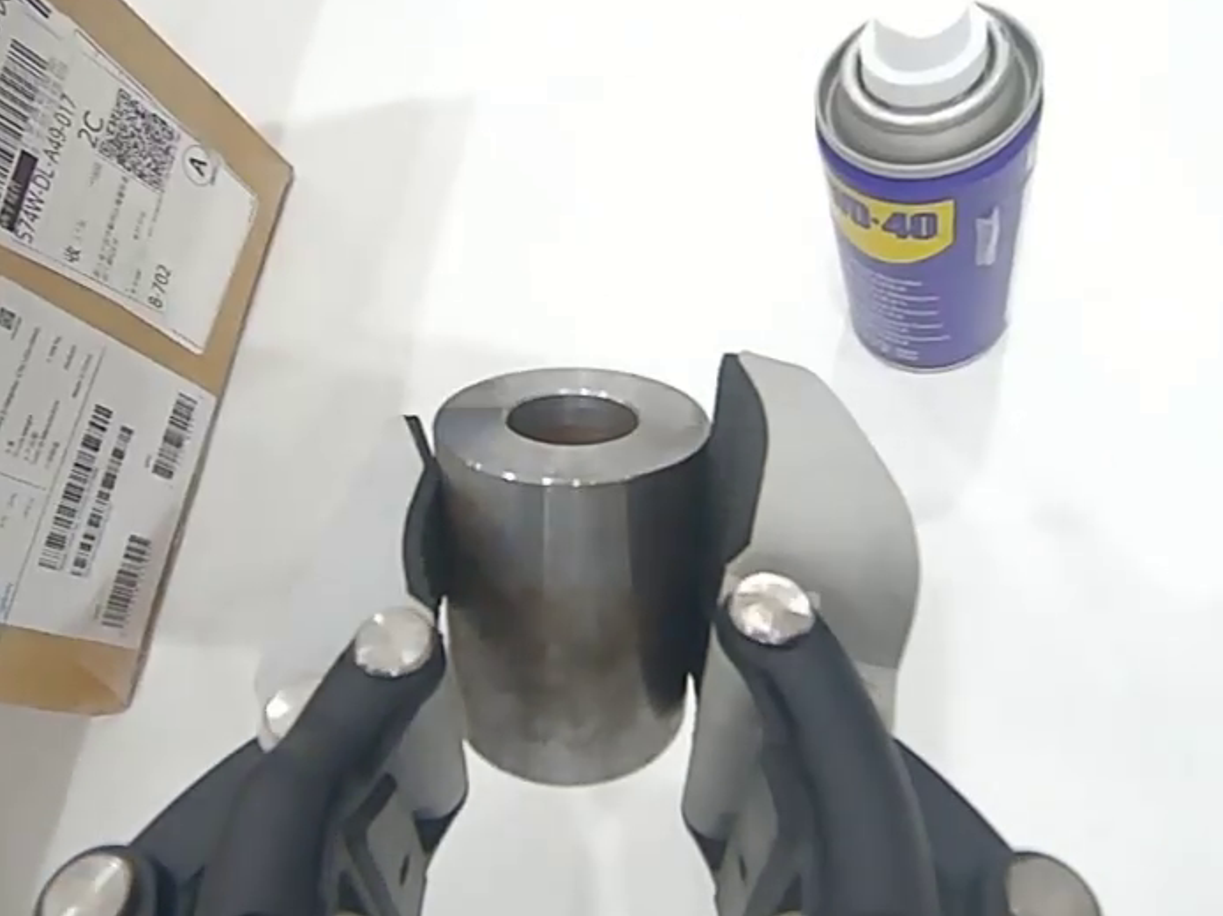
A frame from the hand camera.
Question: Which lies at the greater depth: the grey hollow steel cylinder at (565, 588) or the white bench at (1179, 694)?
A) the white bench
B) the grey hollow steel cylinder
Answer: A) the white bench

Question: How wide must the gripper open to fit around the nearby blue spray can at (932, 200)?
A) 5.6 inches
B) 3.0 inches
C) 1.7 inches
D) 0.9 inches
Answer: C) 1.7 inches

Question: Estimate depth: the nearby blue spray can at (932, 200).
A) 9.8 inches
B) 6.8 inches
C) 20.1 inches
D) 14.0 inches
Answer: B) 6.8 inches

